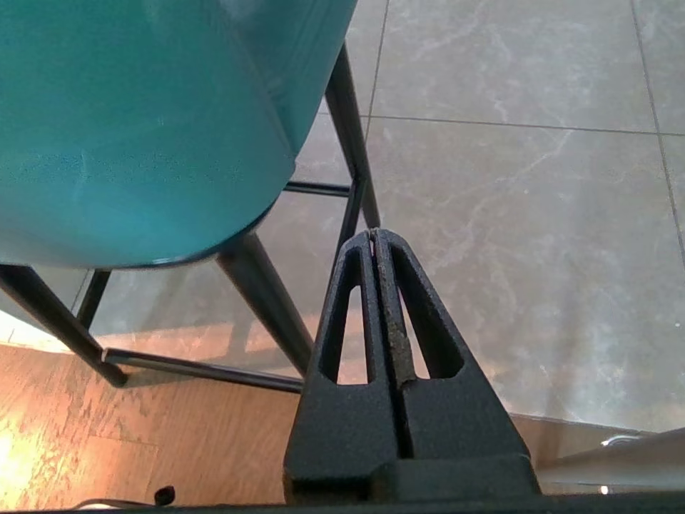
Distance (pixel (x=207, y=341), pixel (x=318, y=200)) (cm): 36.2
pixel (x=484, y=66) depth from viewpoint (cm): 112.7
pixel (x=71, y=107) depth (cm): 14.3
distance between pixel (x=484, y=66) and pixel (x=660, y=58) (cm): 41.3
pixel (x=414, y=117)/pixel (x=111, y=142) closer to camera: pixel (x=111, y=142)
